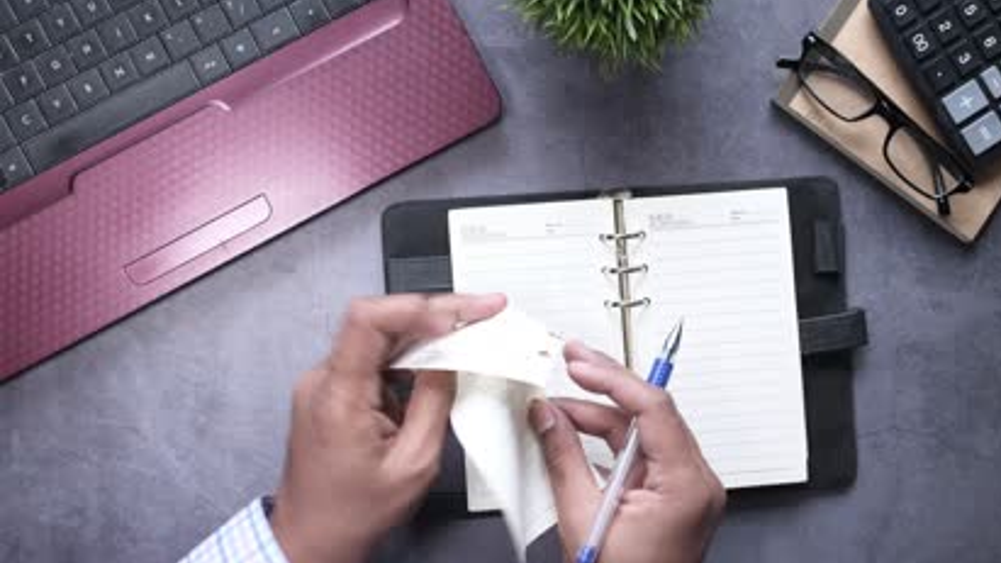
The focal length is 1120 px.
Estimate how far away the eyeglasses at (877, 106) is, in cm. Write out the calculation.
Opposite edges: (801, 41), (968, 191)
Real size ≈ 16.3 cm
Apparent size = √((968 - 801)² + (191 - 41)²) = 224 px
Depth = focal length · real size / apparent size = 1120 · 16.3 / 224 = 81.5 cm
